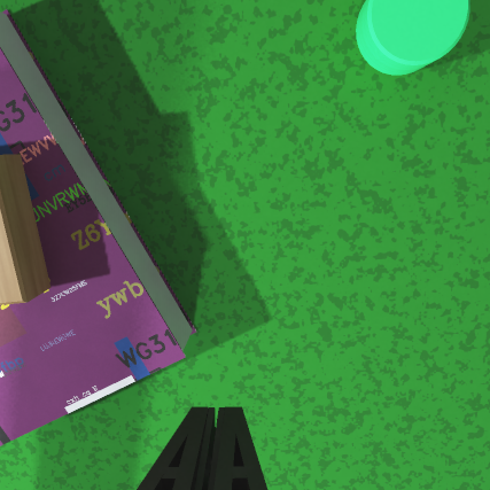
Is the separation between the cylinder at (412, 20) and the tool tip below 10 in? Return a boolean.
true
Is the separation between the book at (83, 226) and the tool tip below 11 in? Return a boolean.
true
